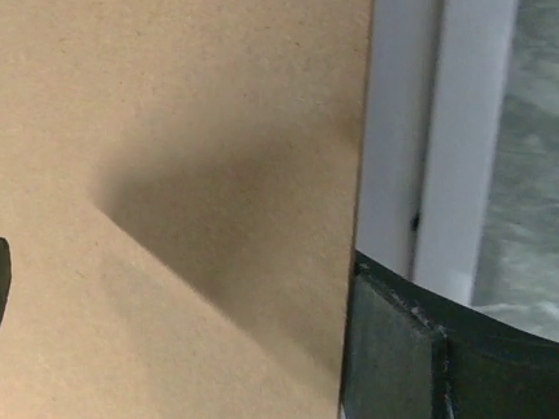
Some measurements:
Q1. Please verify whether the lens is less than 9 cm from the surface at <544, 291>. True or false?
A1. false

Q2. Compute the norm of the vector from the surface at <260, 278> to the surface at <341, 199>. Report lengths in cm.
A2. roughly 3.1 cm

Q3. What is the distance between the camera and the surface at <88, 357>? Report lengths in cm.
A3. roughly 19.2 cm

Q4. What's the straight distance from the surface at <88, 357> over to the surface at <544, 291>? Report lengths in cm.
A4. roughly 14.4 cm

